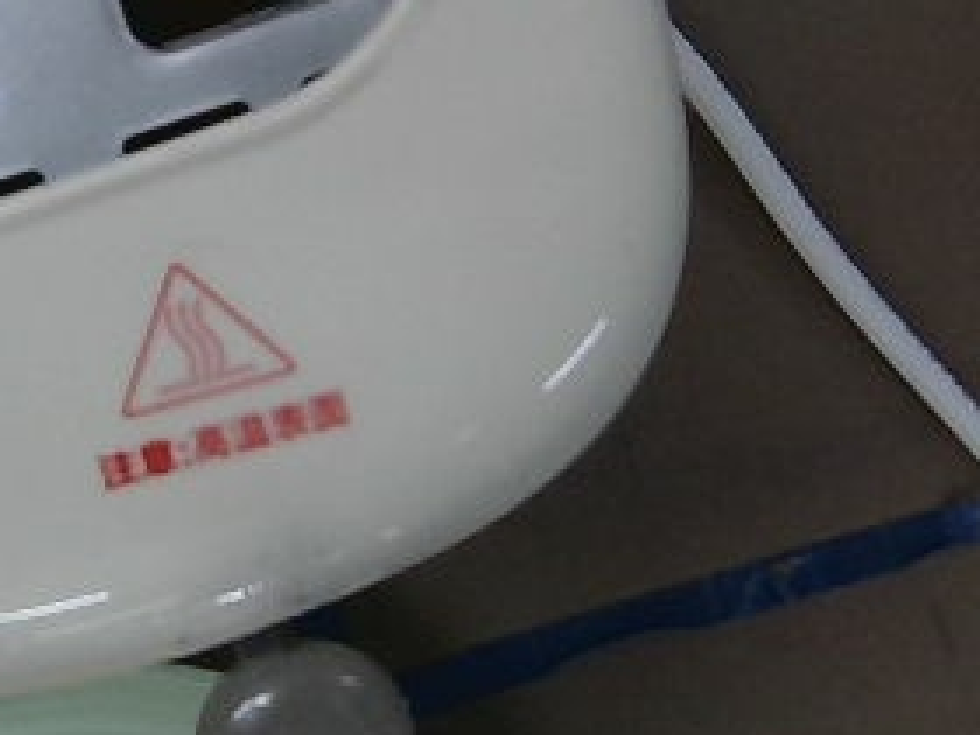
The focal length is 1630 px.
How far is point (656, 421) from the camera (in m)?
0.319
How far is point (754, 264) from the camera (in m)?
0.319
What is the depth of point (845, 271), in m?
0.315
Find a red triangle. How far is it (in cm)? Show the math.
Location: (208, 348)
Edges: (152, 412), (237, 310)
Apparent size = sqrt((237 - 152)^2 + (412 - 310)^2) = 133 px
Real size ≈ 1.3 cm
Distance from the camera = focal length * real size / apparent size = 1630 * 1.3 / 133 = 15.9 cm
